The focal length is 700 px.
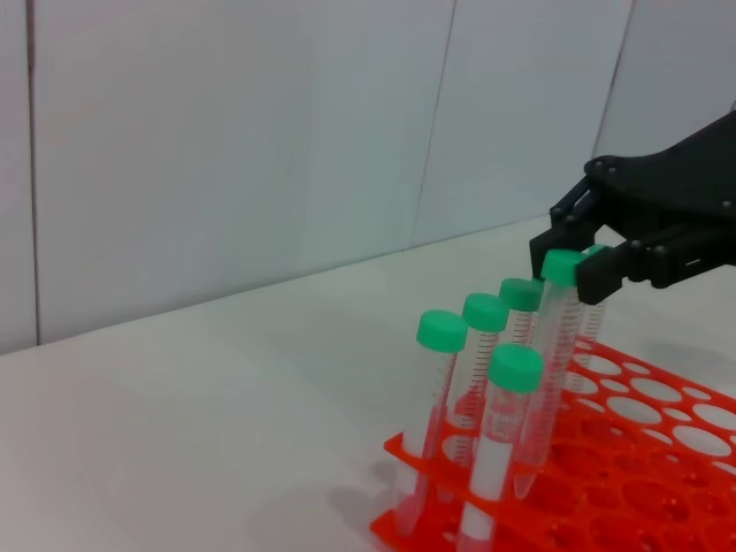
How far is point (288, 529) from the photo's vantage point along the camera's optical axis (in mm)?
334

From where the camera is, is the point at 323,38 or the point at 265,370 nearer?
the point at 265,370

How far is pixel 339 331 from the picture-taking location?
535mm

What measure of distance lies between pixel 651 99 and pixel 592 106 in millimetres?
71

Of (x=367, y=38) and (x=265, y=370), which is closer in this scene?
(x=265, y=370)

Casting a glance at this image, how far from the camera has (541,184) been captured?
88.6cm

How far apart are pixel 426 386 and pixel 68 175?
0.270 meters

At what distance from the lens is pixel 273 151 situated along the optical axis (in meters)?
0.545

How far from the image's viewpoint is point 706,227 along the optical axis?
0.931ft

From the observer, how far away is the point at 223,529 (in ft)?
1.078

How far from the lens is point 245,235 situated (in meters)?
0.557

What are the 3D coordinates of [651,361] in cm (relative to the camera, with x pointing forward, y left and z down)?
(57.0, -23.5, 6.7)

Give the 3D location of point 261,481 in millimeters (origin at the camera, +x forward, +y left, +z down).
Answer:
(363, 51, 105)

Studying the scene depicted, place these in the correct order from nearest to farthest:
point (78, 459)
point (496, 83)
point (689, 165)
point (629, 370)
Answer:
point (689, 165), point (78, 459), point (629, 370), point (496, 83)

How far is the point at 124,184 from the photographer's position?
46.3 centimetres

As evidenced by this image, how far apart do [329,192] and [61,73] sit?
25.2 cm

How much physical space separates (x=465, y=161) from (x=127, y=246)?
0.391 m

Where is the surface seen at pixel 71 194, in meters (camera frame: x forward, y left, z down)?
(0.440, 0.179, -0.052)

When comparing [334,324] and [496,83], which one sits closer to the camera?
[334,324]

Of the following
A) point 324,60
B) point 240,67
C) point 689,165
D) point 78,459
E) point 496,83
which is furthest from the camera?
point 496,83

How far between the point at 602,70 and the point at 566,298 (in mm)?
658

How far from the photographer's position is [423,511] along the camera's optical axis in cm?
32.8

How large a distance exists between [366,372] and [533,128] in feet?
1.496
